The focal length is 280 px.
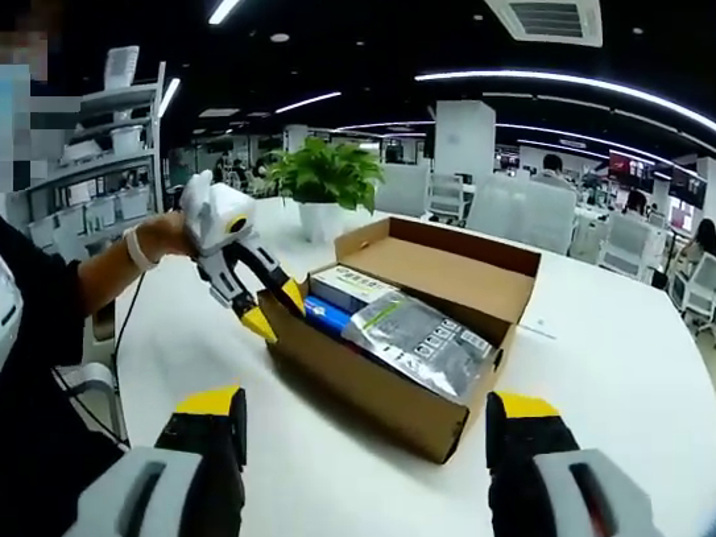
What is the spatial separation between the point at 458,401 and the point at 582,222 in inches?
119.23

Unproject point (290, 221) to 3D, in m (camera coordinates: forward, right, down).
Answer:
(1.191, -0.295, -0.209)

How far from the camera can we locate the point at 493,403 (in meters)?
0.094

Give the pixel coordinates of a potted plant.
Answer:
[322, 178]

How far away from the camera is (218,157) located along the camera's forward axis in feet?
16.324

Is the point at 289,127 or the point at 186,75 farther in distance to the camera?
the point at 289,127

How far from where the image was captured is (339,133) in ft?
17.269

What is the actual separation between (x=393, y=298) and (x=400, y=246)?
173 millimetres

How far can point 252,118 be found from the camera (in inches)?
193.34

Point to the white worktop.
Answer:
(625,381)

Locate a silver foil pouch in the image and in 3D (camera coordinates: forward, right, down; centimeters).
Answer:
(421,337), at (29.8, 7.0, 7.6)

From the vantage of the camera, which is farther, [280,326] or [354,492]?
[280,326]

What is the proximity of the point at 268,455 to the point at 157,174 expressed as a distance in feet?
7.600

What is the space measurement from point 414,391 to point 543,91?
538.6 cm

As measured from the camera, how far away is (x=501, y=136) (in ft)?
15.376

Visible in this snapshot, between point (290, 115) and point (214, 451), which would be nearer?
point (214, 451)

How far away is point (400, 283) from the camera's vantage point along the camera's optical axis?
15.26 inches

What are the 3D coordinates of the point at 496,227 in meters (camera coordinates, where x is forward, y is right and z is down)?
(1.060, 0.581, -0.171)

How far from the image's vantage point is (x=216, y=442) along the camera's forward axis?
6.4 centimetres

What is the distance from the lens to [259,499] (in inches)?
6.77
